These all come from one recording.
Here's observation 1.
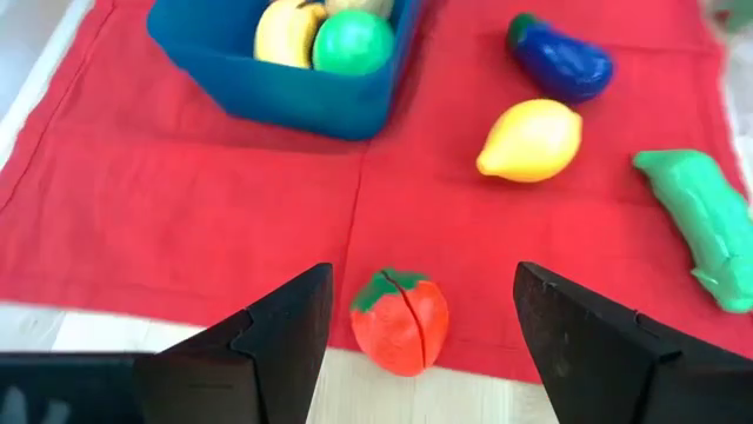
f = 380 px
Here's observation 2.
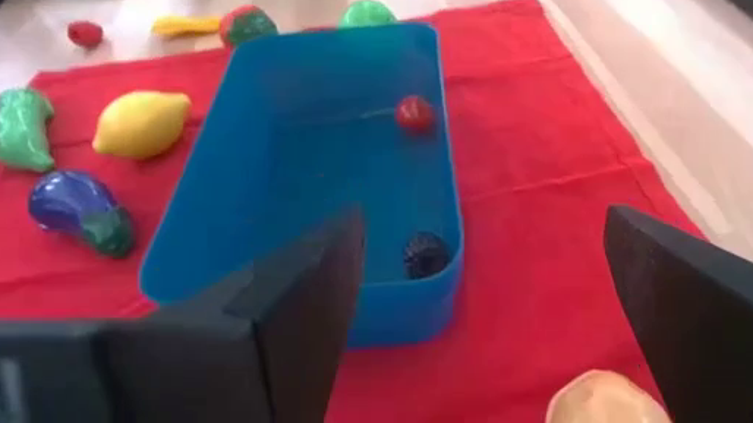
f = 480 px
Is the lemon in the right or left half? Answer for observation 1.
right

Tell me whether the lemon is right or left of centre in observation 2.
left

